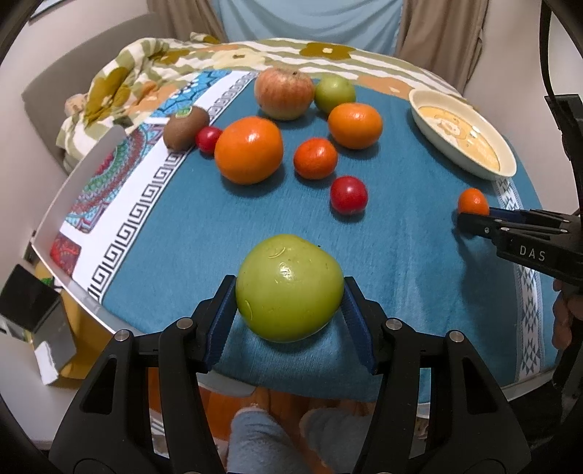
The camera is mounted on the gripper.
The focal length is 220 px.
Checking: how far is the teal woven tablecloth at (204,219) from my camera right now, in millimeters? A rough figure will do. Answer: Estimated at 181 mm.
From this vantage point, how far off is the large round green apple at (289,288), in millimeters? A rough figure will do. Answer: It's 91 mm away.
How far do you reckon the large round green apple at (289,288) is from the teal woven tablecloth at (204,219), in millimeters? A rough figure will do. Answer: It comes to 120 mm.
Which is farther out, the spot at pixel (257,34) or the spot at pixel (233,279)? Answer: Probably the spot at pixel (257,34).
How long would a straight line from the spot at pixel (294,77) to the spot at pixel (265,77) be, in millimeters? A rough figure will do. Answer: I'd say 32 mm.
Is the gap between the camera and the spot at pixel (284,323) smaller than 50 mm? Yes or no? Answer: no
